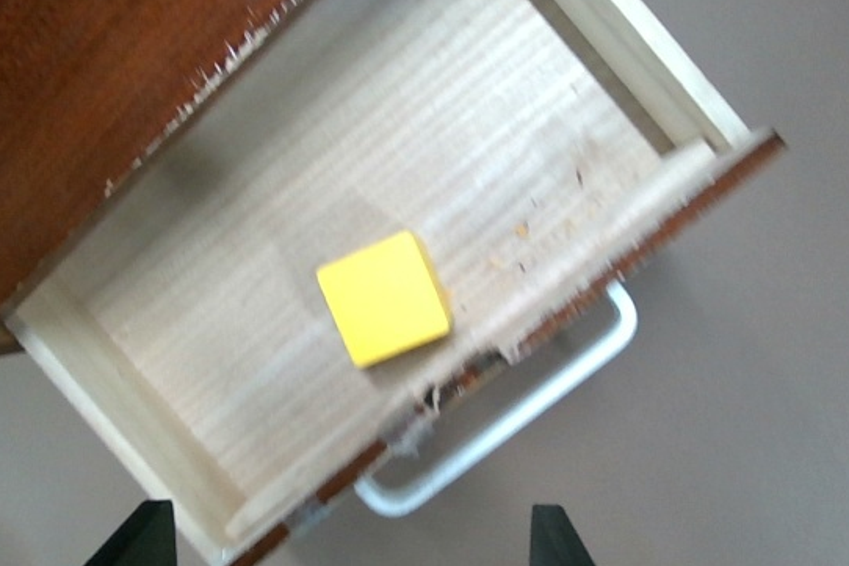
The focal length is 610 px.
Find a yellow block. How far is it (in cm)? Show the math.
Pixel: (386, 297)
Endpoints: (365, 249), (408, 350)
Size in the image = √((408 - 365)² + (350 - 249)²) = 110 px
Physical size ≈ 5.0 cm
Depth = focal length · physical size / size in the image = 610 · 5.0 / 110 = 27.7 cm
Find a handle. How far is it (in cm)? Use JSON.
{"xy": [389, 500], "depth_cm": 30.4}
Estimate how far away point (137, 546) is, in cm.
12.8
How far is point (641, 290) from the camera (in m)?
0.422
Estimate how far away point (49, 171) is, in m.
0.255
